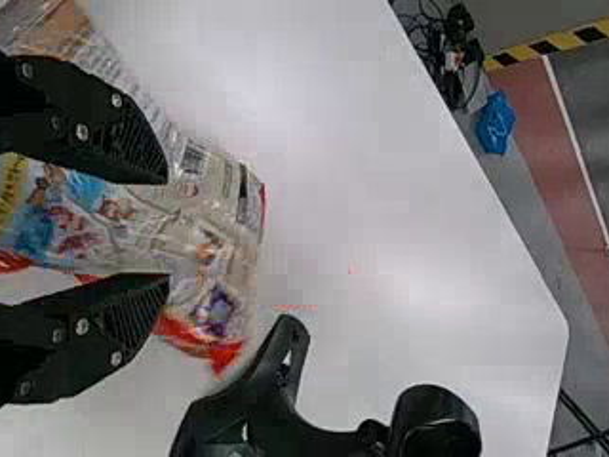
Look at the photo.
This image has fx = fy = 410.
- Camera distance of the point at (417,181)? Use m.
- ~0.548 meters
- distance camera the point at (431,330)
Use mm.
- ~569 millimeters
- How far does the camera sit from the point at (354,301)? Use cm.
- ~46.8 centimeters
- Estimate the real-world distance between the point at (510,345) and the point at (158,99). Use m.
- ~0.714 meters
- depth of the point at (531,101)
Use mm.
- ~2826 millimeters
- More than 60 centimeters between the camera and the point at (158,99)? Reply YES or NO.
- NO
